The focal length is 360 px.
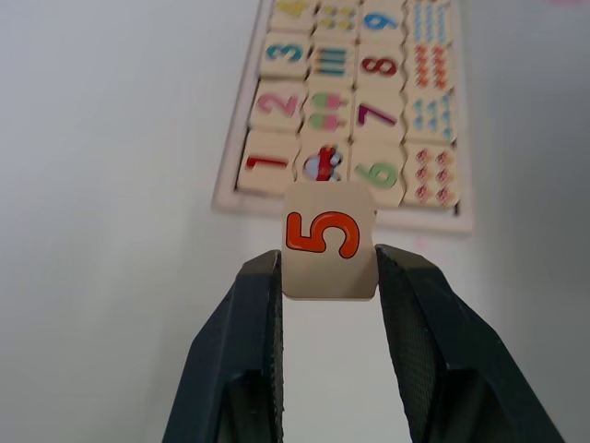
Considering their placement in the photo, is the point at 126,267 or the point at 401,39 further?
the point at 401,39

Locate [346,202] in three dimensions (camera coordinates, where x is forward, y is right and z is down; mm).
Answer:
(104, 15, -5)

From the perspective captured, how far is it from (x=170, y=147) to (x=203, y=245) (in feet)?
0.200

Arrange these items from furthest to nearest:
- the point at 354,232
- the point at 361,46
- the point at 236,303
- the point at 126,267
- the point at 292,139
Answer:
the point at 361,46, the point at 292,139, the point at 126,267, the point at 354,232, the point at 236,303

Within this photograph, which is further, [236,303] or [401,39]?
[401,39]

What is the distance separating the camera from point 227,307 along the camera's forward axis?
0.237 ft

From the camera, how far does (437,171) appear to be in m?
0.188

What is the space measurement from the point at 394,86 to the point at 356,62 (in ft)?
0.089

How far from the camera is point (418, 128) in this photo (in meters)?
0.197

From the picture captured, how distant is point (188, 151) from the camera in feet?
0.641

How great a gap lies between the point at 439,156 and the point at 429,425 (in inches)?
6.03

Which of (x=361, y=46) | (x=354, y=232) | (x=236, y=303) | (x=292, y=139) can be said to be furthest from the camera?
(x=361, y=46)

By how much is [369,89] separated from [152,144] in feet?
0.409

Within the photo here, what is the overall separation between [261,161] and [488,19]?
7.11 inches

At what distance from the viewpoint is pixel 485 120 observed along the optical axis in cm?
20.3

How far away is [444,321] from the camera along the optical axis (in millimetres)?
66

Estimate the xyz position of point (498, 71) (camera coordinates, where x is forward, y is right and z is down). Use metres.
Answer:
(0.217, 0.123, -0.090)

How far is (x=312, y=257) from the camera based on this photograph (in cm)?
10.0

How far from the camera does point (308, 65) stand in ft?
0.697

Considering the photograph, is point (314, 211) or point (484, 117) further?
point (484, 117)

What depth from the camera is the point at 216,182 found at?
18.8 cm

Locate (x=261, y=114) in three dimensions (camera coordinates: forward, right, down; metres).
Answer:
(0.198, -0.019, -0.058)

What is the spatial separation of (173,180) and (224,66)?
0.262ft
